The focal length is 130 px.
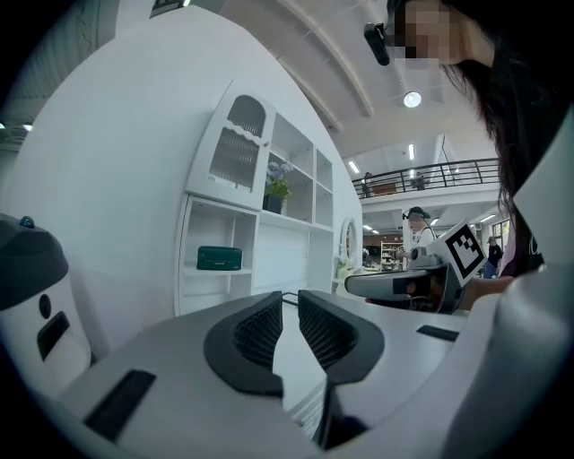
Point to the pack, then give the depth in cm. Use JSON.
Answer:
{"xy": [220, 258], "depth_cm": 44.5}

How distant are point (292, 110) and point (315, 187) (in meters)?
1.036

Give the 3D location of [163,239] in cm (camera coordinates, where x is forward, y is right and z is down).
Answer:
(47.0, -54.3, 5.4)

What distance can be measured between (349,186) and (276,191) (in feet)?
6.074

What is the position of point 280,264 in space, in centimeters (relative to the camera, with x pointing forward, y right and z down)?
(95.2, -5.3, 26.9)

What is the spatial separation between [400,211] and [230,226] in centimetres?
447.8

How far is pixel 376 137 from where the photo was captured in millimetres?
4036

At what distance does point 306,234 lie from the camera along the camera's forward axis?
3.864ft

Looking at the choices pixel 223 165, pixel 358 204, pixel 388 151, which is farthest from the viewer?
pixel 388 151

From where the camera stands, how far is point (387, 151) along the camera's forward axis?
4.339 m

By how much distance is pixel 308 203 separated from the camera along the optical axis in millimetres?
878

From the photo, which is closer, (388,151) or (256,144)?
(256,144)

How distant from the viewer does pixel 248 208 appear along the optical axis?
528 mm

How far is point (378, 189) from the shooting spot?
13.038 feet

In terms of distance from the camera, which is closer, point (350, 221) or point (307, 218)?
point (307, 218)

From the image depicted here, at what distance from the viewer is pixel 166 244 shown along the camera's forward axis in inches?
18.81

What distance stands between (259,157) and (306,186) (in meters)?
0.424

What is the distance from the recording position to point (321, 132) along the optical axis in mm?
1595
